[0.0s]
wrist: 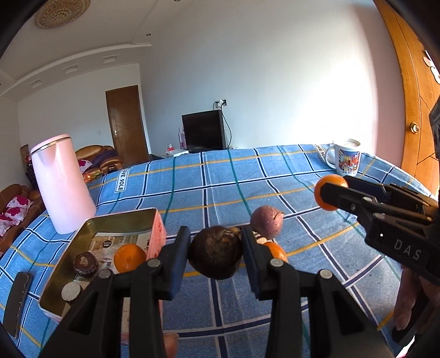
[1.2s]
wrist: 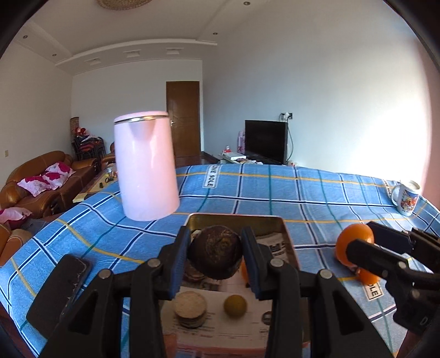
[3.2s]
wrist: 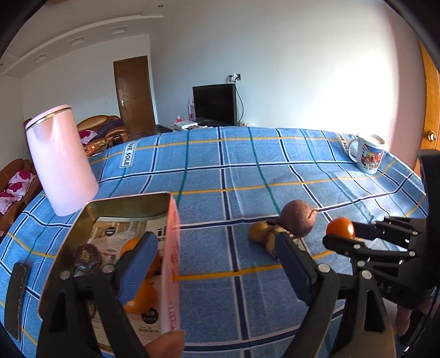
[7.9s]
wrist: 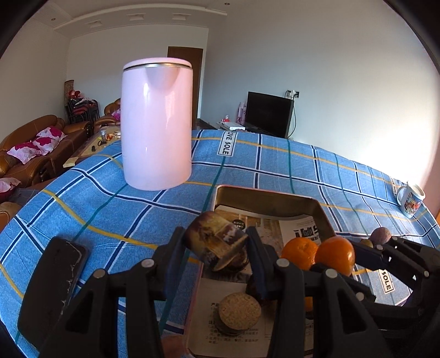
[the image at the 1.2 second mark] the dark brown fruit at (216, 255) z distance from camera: 10.2 cm.
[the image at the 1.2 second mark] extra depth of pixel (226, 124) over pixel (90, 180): 68.8 cm.
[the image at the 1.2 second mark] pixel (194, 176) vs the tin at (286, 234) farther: Pixel (194, 176).
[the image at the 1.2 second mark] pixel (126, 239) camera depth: 25.9 cm.
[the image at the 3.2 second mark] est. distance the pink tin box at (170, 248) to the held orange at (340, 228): 17.8 cm.
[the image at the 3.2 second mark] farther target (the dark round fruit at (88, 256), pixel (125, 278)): The dark round fruit at (88, 256).
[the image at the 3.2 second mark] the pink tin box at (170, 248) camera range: 15.4 cm.
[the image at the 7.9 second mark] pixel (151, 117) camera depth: 21.7 cm.
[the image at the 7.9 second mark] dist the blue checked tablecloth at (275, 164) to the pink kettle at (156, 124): 26.9 cm.
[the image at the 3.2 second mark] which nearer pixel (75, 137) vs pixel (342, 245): Pixel (342, 245).
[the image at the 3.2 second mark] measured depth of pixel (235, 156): 36.9 cm.
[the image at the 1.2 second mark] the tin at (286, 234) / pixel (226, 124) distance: 305.0 cm.
